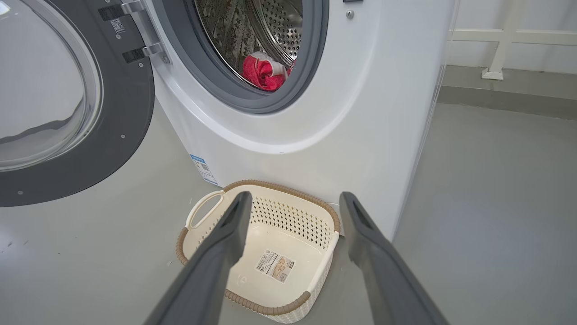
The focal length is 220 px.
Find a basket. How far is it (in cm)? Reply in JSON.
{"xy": [277, 276], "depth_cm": 49.5}
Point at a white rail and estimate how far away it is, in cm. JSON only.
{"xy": [510, 35], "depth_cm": 77.3}
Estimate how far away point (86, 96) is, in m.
0.393
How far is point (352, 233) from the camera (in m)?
0.088
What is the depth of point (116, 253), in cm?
62.1
